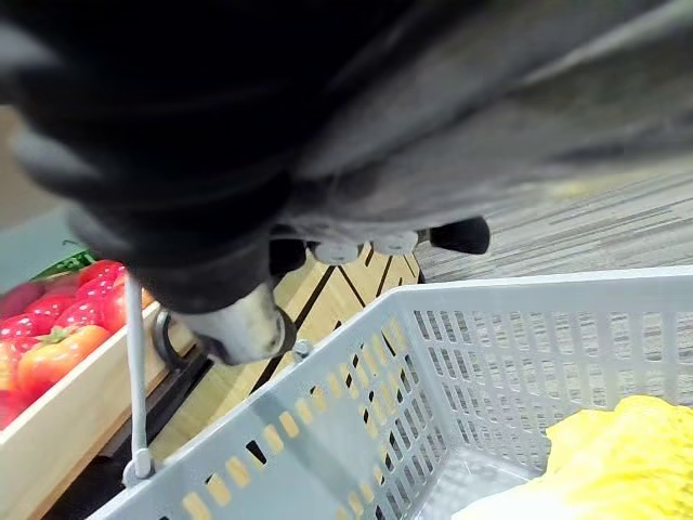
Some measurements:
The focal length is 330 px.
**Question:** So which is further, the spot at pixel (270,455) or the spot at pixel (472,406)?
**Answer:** the spot at pixel (472,406)

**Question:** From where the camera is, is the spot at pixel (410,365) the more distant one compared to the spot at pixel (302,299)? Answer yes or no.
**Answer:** no

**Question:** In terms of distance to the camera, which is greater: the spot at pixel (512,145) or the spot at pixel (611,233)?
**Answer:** the spot at pixel (611,233)

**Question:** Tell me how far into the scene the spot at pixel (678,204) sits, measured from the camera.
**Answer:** 100 cm

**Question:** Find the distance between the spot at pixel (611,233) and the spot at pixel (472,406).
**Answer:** 105 cm

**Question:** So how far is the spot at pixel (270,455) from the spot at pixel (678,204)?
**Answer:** 138 cm

